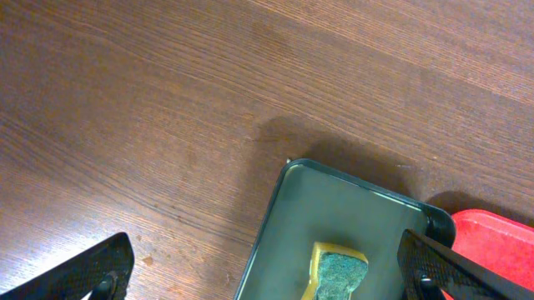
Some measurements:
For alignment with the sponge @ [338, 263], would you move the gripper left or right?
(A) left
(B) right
(B) right
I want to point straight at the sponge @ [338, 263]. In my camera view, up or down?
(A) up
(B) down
(B) down
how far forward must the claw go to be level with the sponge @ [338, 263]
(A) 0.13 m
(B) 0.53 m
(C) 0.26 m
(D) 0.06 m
(A) 0.13 m
